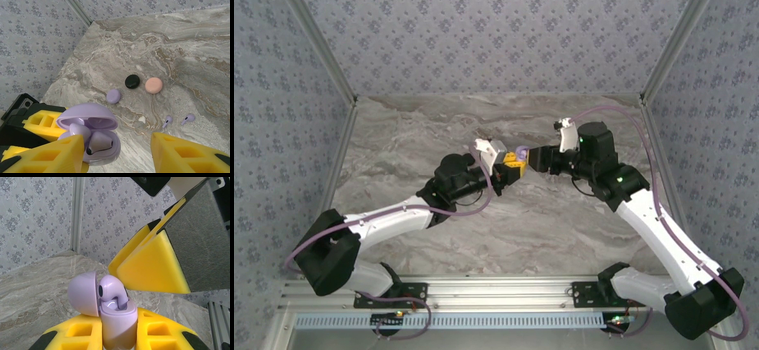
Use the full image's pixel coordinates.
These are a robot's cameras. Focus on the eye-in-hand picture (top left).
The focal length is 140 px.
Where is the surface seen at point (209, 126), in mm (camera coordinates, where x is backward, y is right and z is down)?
(-302, 203, 87)

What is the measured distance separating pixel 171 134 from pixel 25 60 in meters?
0.686

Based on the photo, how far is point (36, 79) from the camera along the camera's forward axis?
711 mm

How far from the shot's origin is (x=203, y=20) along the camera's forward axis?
43.8 centimetres

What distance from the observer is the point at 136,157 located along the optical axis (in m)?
0.345

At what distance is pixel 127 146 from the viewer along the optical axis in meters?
0.370

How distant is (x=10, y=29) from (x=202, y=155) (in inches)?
30.10

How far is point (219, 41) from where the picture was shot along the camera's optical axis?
0.379 metres

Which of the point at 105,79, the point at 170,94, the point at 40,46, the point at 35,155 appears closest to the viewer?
the point at 35,155

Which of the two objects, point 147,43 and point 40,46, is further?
point 40,46

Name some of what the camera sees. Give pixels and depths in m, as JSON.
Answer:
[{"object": "table", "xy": [186, 54], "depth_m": 0.411}]

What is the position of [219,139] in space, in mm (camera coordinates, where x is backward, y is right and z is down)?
(-283, 212, 109)

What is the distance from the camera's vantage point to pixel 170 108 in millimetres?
362

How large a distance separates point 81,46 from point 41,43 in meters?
0.195

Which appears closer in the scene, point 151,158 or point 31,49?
point 151,158

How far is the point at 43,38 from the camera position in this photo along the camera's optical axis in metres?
0.694

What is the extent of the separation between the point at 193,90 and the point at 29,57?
699 millimetres

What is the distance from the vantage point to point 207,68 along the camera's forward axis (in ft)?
1.183
